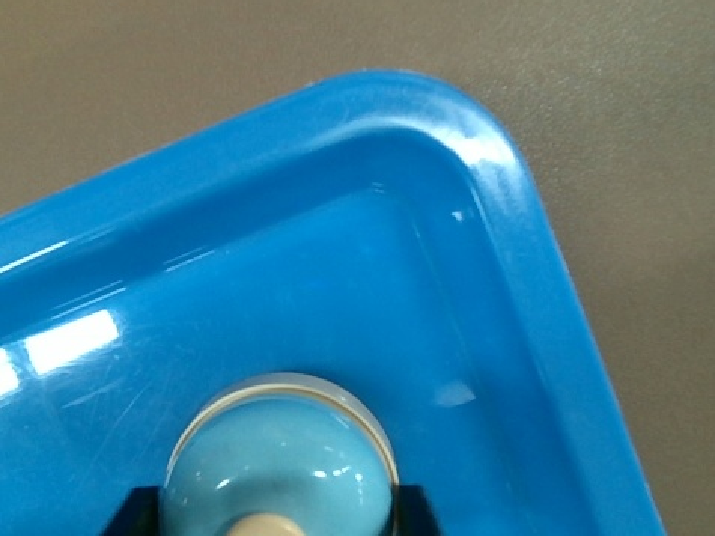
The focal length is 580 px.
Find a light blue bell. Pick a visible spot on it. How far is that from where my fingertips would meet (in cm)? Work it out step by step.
Where the fingertips would meet: at (276, 509), depth ≈ 16.4 cm
Light blue bell: at (282, 491), depth ≈ 13.2 cm
Ahead = object depth - fingertip depth = 13.2 - 16.4 = -3.2 cm
Right of the fingertips ≈ 0.3 cm
Down from the fingertips ≈ -1.6 cm
Total distance = √(ahead² + right² + down²) = √((-3.2)² + 0.3² + (-1.6)²) = 3.6 cm
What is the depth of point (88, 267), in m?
0.15
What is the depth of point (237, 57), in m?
0.16
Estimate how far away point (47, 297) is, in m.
0.15
